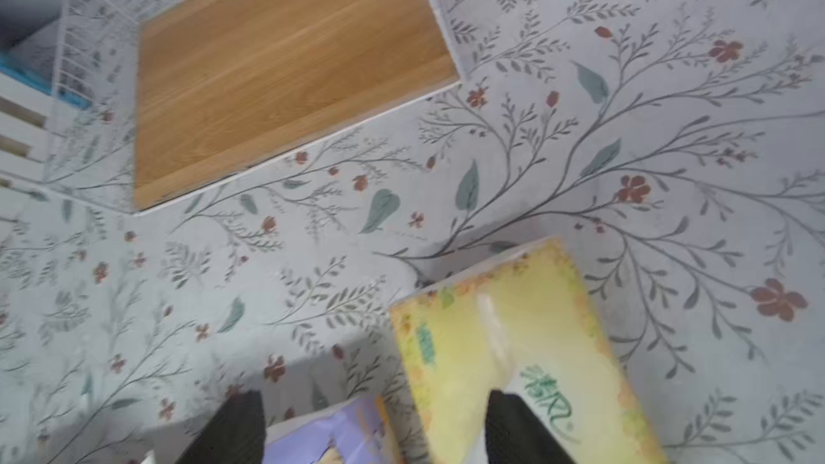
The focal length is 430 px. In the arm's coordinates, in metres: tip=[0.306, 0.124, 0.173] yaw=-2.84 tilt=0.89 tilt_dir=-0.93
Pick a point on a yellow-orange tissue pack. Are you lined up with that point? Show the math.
Yellow-orange tissue pack: pixel (503, 329)
Going straight down, the gripper lands at: (469, 386)
Gap right in the image ≈ 0.016 m
Gap up in the image ≈ 0.022 m
Image right, in the arm's axes = (cos(yaw), sin(yaw)) = (cos(-2.84), sin(-2.84)) = (-0.955, -0.297)
Image up, in the arm's axes = (-sin(yaw), cos(yaw)) = (0.297, -0.955)
Move = gap right × image right + gap up × image up = 0.016 × (-0.955, -0.297) + 0.022 × (0.297, -0.955) = (-0.009, -0.026) m
Target = tip + move = (0.306, 0.124) + (-0.009, -0.026) = (0.297, 0.098) m
Distance to move = √((-0.009)² + (-0.026)²) = 0.028 m
Lined up (within 0.02 m)? 0.028 ≥ 0.02, so no
